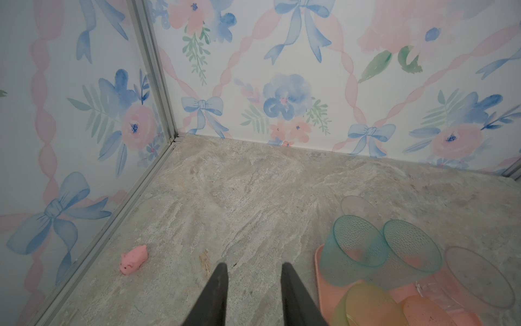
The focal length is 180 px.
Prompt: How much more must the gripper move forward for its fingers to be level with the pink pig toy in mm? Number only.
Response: 166

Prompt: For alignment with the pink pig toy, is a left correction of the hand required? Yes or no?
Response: Yes

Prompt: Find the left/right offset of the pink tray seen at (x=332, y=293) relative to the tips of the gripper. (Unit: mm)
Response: 138 to the right

